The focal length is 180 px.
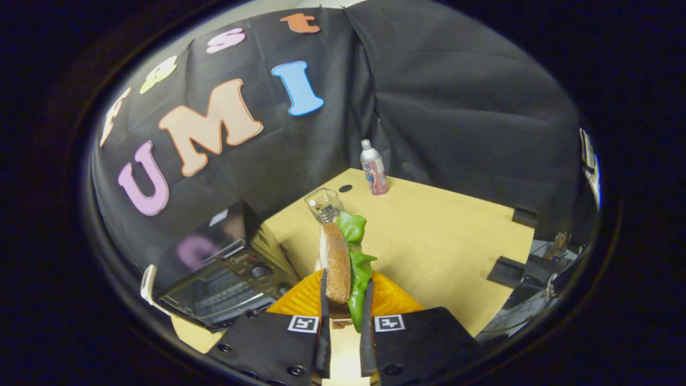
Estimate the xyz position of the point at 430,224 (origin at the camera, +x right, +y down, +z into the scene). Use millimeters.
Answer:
(197, 67, 380)

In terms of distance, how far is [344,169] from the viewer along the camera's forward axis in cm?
84.6

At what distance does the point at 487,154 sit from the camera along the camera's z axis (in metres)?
0.555

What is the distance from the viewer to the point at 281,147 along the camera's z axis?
2.141ft

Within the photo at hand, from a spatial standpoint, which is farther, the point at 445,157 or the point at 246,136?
the point at 445,157

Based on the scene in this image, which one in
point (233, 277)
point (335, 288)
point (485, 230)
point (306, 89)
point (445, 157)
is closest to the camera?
point (335, 288)

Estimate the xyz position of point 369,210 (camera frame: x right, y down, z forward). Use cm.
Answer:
(6.6, 3.5, 50.5)

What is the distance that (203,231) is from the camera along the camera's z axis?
0.274 meters

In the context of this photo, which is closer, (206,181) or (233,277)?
(233,277)

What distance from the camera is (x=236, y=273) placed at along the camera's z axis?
187mm

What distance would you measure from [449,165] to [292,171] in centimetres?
75.8

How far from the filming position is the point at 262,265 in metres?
0.213

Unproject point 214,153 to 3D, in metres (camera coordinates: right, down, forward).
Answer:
(-0.494, -0.198, 0.494)

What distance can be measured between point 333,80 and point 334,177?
0.557m

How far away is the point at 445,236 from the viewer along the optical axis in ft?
1.097

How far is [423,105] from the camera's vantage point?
65.9 centimetres

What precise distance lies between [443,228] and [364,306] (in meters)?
0.346

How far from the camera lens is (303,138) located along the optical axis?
693mm

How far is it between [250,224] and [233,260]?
0.110 metres

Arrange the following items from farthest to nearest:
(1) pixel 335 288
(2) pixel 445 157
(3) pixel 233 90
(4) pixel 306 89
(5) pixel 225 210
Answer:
(2) pixel 445 157 → (4) pixel 306 89 → (3) pixel 233 90 → (5) pixel 225 210 → (1) pixel 335 288

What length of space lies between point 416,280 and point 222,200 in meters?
0.698

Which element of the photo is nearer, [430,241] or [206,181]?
[430,241]

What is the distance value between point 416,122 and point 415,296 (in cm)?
85.3
